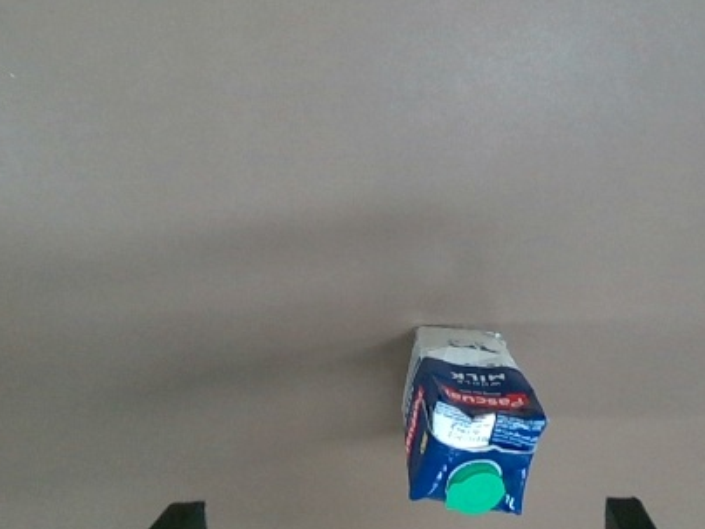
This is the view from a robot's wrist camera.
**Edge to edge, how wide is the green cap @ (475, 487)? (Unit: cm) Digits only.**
3.3

